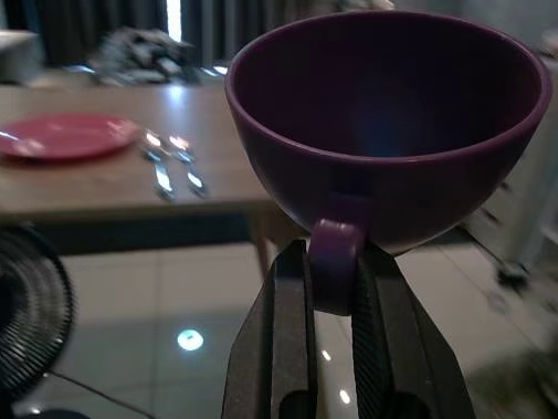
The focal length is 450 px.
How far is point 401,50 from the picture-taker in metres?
0.151

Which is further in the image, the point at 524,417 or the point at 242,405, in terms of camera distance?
the point at 524,417

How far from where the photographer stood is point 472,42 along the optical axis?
0.441ft

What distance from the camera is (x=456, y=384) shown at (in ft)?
0.238

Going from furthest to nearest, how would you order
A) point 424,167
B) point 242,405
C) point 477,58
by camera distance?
1. point 477,58
2. point 424,167
3. point 242,405

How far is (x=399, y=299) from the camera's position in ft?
0.270

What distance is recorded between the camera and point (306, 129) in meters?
0.166

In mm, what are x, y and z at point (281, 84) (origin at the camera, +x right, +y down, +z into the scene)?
(1, -43, 153)

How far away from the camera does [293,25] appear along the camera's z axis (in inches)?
5.88

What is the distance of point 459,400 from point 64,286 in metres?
0.800

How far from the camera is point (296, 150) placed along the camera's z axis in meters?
0.100

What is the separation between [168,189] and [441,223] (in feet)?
1.563

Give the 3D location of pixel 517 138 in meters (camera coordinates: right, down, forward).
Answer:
(0.052, -0.016, 0.098)

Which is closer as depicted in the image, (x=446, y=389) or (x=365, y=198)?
(x=446, y=389)

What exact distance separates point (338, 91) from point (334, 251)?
8.8 cm

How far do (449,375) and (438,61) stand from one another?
0.108 m

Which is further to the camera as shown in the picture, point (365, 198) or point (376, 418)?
point (365, 198)

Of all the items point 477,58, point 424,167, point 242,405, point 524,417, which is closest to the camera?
point 242,405

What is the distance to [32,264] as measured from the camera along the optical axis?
72.8 cm

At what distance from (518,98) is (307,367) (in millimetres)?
95

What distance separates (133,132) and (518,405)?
0.667m

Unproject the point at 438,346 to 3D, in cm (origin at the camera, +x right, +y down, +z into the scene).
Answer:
(2.7, 2.3, 7.7)

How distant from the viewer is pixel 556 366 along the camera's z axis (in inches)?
20.98
